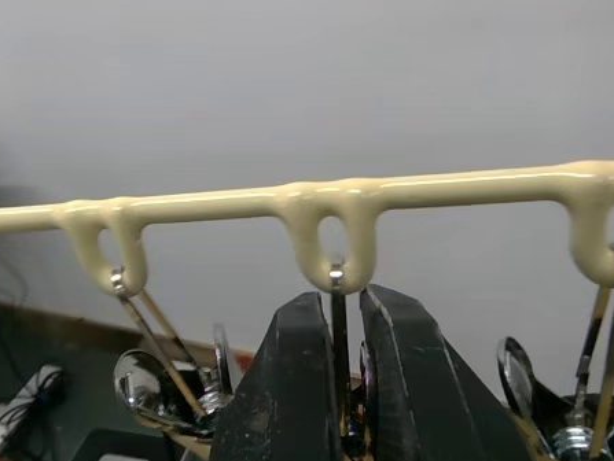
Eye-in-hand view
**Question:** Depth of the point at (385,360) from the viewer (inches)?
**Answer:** The estimated depth of the point at (385,360) from the camera is 3.1 inches.

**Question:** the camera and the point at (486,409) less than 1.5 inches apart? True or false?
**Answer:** false

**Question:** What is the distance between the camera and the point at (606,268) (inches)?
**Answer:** The range from the camera to the point at (606,268) is 3.7 inches.

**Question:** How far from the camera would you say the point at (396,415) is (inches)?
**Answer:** From where the picture was taken, the point at (396,415) is about 2.7 inches away.

